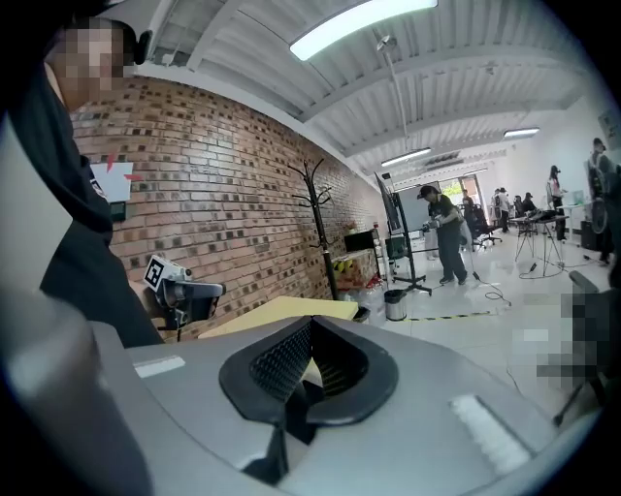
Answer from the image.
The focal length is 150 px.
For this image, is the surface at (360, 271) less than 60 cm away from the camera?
no
